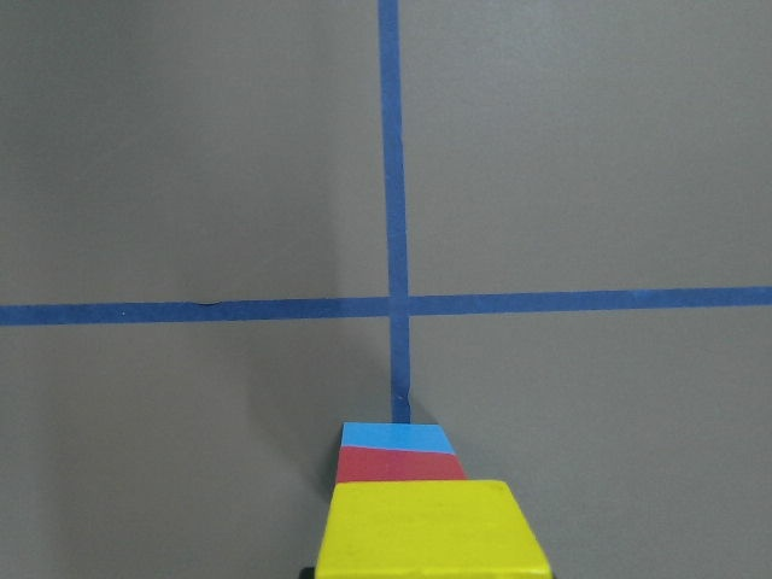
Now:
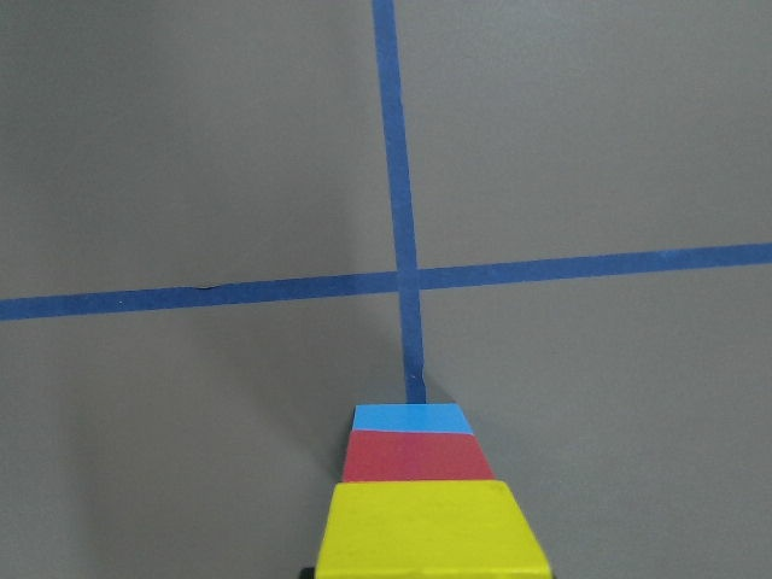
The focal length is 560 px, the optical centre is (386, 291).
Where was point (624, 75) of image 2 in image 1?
[605, 128]
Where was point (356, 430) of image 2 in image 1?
[345, 445]
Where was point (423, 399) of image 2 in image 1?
[408, 420]
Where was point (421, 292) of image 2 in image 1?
[411, 318]
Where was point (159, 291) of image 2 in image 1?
[161, 304]
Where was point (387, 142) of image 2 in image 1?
[386, 177]
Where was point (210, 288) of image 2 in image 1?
[211, 305]
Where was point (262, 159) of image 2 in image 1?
[268, 186]
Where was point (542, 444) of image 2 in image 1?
[517, 467]
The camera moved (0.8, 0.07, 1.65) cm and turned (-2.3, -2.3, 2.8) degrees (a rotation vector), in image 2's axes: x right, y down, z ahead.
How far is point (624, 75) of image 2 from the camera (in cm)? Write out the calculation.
Same point in image 1: (605, 128)
Lens distortion: small
Without the rotation = (605, 128) rotated by (2.3, 2.3, -2.8) degrees = (625, 89)
Disparity in y = 89 - 75 = 14 px
Pixels from centre = 89 - 291 = -202 px
Depth = (focal length · move down - pixels from centre · move ahead) / disparity = (560 · 0.07 - (-202) · 1.65) / 14 = (39.2 - (-333.3)) / 14 = 372.5 / 14 = 26.6 cm
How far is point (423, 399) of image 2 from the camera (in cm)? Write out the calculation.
Same point in image 1: (408, 420)
Lens distortion: small
Without the rotation = (408, 420) rotated by (2.3, 2.3, -2.8) degrees = (436, 395)
Disparity in x = 436 - 423 = 13 px
Pixels from centre = 436 - 386 = 50 px
Depth = (focal length · move right - pixels from centre · move ahead) / disparity = (560 · 0.8 - 50 · 1.65) / 13 = (448 - 82.5) / 13 = 365.5 / 13 = 28.1 cm
